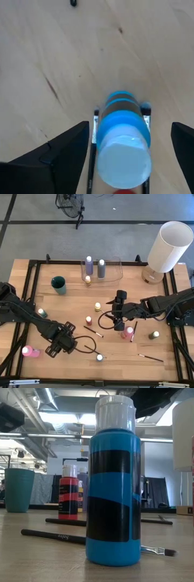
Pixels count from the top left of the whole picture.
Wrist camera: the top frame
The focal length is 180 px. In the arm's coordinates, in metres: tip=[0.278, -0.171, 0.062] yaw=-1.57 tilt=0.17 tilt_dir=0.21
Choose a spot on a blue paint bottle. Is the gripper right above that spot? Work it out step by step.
Blue paint bottle: pixel (123, 137)
Going straight down, the gripper lands at: (129, 129)
Error right in the picture ≈ -0.005 m
Error up in the picture ≈ 0.005 m (as if seen from straight overhead; perspective puts the point's pixel below the landing spot)
Picture right, in the arm's axes = (cos(yaw), sin(yaw)) = (cos(-1.57), sin(-1.57)) = (0.001, -1.000)
Picture up, in the arm's axes = (-sin(yaw), cos(yaw)) = (1.000, 0.001)
Move = error right * picture right + error up * picture up = -0.005 * (0.001, -1.000) + 0.005 * (1.000, 0.001) = (0.005, 0.005) m
Target = tip + move = (0.278, -0.171) + (0.005, 0.005) = (0.283, -0.166) m
Distance to move = sqrt(0.005^2 + 0.005^2) = 0.007 m
Lined up (within 0.02 m)? 0.007 < 0.02, so yes
